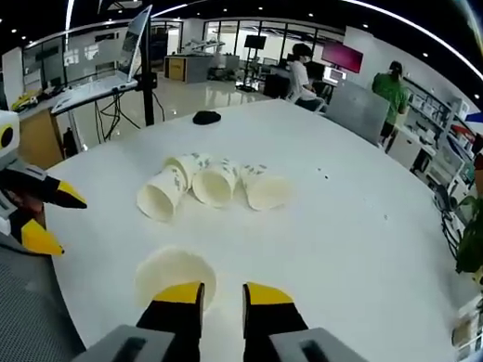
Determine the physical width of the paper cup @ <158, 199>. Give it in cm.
5.5 centimeters
